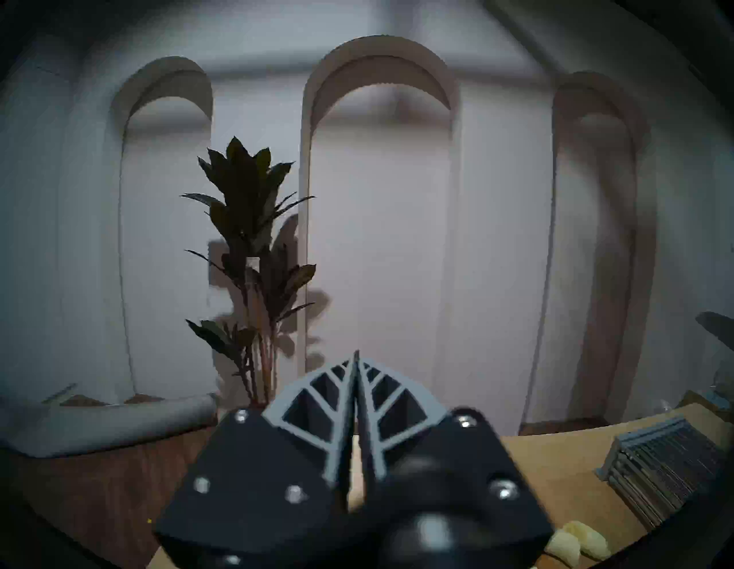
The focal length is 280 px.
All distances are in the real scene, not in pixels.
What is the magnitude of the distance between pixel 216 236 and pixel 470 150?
1386 millimetres

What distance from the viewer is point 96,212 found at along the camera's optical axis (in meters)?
1.434

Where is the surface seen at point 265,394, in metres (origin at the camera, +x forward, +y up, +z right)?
(1.430, -0.589, -0.503)

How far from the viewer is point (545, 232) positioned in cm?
136.5

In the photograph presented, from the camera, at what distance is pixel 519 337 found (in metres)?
1.442

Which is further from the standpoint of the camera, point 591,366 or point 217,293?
point 591,366

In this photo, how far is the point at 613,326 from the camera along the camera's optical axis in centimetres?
159.8

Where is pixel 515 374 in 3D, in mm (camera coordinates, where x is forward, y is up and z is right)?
(1470, -511, 864)

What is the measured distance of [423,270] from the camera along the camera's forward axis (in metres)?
1.601

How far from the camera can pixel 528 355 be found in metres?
1.452

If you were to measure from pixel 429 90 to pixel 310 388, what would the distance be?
1.818m

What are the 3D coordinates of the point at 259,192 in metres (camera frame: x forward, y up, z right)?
(1.151, 0.384, -0.426)

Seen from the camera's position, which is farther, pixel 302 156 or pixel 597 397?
pixel 597 397

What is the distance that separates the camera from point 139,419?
1293 mm

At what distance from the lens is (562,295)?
5.213 feet

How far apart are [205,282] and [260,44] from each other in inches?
54.13

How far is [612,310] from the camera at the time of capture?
1.586 m

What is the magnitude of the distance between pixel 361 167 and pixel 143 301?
64.40 inches

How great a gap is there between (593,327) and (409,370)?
1.227m

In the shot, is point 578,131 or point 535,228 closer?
point 535,228

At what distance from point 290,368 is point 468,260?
1.113 m
